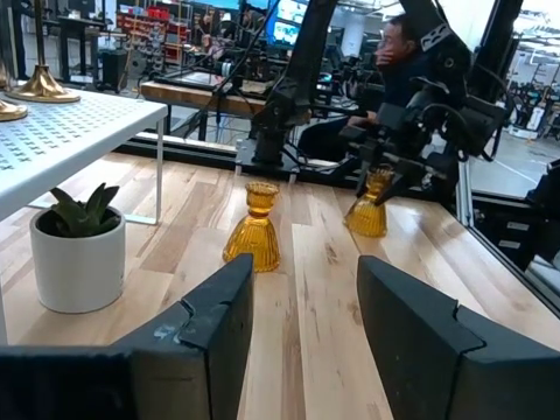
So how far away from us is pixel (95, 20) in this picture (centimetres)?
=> Maybe 295.7 centimetres.
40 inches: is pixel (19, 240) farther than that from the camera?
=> no
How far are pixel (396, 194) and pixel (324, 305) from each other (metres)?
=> Around 0.254 metres.
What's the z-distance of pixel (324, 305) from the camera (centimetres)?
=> It's about 40.4 centimetres away.
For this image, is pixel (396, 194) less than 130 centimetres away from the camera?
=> yes
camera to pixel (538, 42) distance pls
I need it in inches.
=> Its depth is about 130.6 inches.
